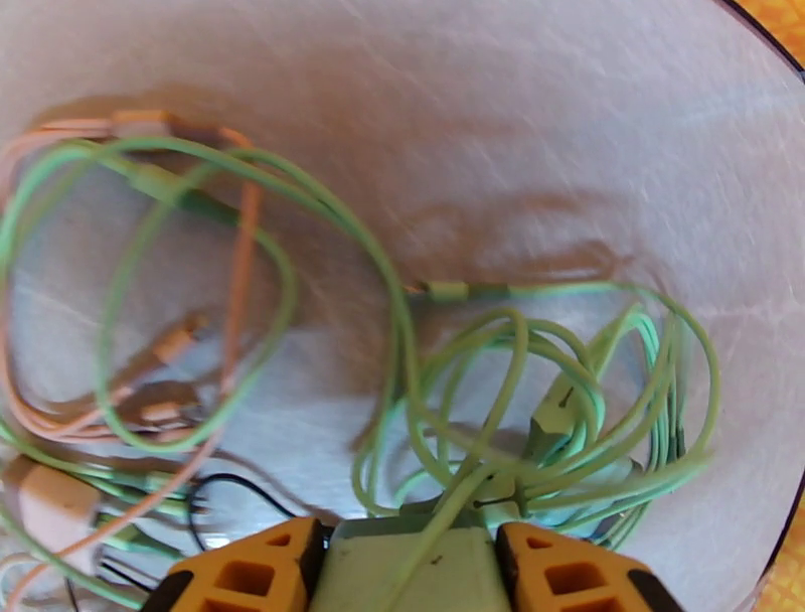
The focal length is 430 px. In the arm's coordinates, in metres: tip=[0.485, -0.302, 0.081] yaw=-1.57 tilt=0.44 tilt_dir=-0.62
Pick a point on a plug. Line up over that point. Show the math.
Plug: pixel (424, 563)
Spot straight below the gripper: (415, 529)
Gap right in the image ≈ -0.003 m
Gap up in the image ≈ 0.001 m
Image right, in the arm's axes = (cos(yaw), sin(yaw)) = (cos(-1.57), sin(-1.57)) = (0.001, -1.000)
Image up, in the arm's axes = (-sin(yaw), cos(yaw)) = (1.000, 0.001)
Move = gap right · image right + gap up · image up = -0.003 · (0.001, -1.000) + 0.001 · (1.000, 0.001) = (0.001, 0.003) m
New position = tip + move = (0.485, -0.302) + (0.001, 0.003) = (0.486, -0.299) m
Distance to move = √(0.001² + 0.003²) = 0.003 m
Lined up already (within 0.02 m)? 0.003 < 0.02, so yes
